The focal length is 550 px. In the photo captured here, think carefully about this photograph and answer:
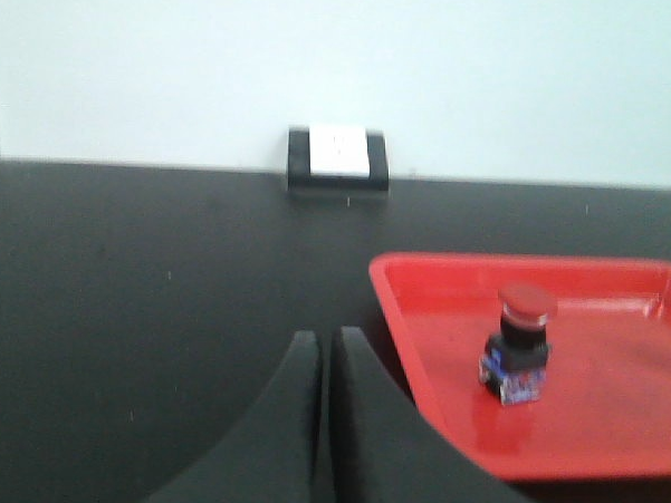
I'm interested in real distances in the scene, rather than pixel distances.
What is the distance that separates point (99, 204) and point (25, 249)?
5.45 inches

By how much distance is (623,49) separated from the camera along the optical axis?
0.83 meters

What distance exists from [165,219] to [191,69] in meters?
0.26

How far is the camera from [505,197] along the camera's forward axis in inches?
32.60

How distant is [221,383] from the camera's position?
39.9cm

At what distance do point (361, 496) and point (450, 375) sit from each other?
36.8 cm

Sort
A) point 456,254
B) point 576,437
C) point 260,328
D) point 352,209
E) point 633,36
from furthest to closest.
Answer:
1. point 633,36
2. point 352,209
3. point 456,254
4. point 260,328
5. point 576,437

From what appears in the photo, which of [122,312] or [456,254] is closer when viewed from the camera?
[122,312]

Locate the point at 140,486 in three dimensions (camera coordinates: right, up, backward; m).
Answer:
(-0.109, -0.131, -0.314)

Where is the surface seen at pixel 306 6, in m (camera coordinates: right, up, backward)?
(-0.041, 0.346, -0.765)

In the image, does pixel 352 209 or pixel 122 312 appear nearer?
pixel 122 312

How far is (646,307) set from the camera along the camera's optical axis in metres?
0.55

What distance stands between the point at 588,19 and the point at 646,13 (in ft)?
0.29

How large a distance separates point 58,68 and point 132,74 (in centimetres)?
10.1

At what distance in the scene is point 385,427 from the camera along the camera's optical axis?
0.08 m

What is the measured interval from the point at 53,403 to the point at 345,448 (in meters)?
0.34

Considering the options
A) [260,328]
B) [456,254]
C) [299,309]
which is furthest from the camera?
[456,254]

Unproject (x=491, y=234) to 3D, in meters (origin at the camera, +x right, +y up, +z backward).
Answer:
(0.196, 0.021, -0.695)

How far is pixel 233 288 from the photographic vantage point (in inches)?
20.55

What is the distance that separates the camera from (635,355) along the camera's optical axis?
18.44 inches

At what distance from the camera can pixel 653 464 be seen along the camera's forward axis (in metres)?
0.32

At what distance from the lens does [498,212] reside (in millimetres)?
770

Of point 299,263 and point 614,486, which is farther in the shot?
point 299,263
